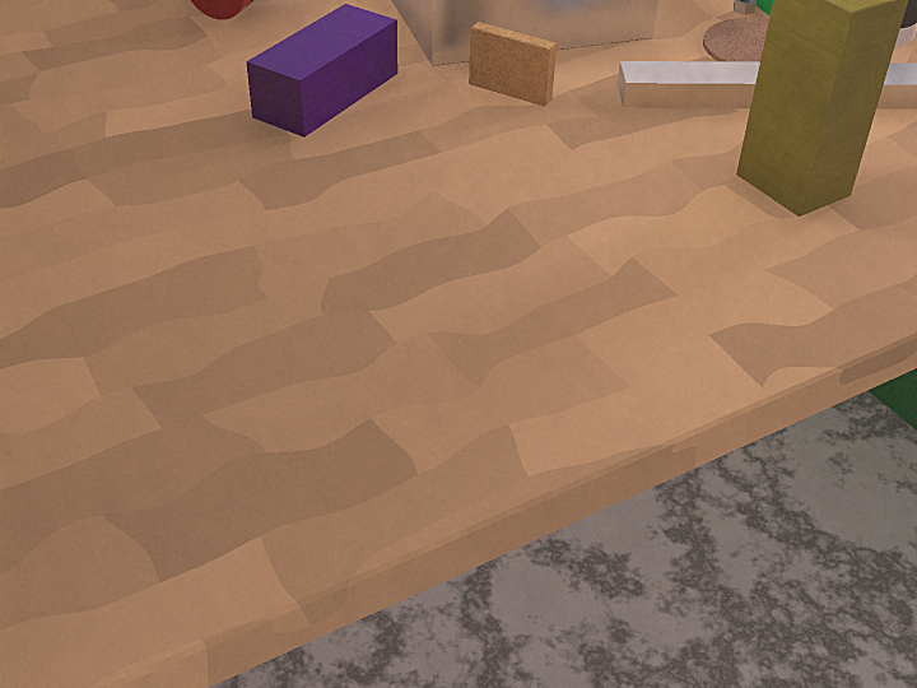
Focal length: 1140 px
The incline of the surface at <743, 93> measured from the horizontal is 90°.
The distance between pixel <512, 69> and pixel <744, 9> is 23.4cm.
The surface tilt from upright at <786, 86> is 0°.
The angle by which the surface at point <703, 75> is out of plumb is 90°.
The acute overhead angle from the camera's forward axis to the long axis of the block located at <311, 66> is 32°.
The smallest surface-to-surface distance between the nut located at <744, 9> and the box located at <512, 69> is 21.3cm.
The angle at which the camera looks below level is 41°.
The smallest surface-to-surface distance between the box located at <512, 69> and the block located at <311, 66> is 5.2cm.
